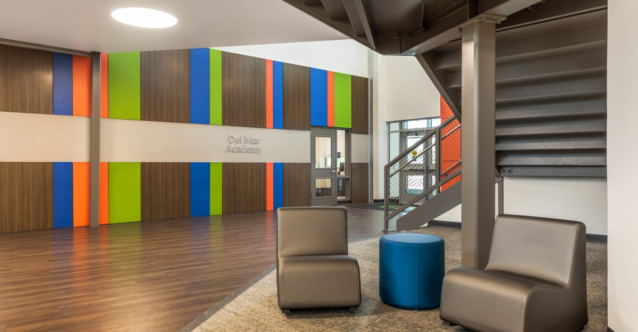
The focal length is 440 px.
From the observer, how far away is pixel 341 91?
1228 centimetres

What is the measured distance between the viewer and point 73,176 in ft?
26.6

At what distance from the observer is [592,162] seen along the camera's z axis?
5.51m

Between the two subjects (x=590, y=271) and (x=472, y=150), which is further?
(x=590, y=271)

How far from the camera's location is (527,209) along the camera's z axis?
6.93 meters

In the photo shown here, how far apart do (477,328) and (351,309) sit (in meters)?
0.99

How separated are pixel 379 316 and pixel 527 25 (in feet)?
10.4

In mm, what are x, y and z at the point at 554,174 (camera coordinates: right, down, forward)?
(3365, 125, 6223)

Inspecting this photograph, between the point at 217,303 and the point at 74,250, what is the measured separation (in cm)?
327

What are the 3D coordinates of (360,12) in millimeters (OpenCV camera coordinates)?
(382, -1421, 4031)

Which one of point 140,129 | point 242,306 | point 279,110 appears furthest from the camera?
point 279,110

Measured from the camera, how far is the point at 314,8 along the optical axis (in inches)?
191

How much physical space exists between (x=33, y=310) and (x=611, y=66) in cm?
473

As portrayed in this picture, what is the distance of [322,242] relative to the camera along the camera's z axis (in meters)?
3.82

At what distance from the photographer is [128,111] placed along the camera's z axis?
8.69 m

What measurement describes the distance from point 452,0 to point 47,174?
743 cm

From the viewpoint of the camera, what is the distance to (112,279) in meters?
4.50

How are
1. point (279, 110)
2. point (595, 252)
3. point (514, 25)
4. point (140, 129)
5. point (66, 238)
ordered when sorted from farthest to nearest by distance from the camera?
point (279, 110), point (140, 129), point (66, 238), point (595, 252), point (514, 25)

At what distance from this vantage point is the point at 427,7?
14.1 feet

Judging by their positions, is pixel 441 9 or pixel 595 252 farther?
pixel 595 252

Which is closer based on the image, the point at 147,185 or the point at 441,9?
the point at 441,9

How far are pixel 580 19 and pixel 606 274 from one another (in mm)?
2634

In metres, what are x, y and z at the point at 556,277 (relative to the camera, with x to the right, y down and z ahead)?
(1.61, 0.76, 2.96)
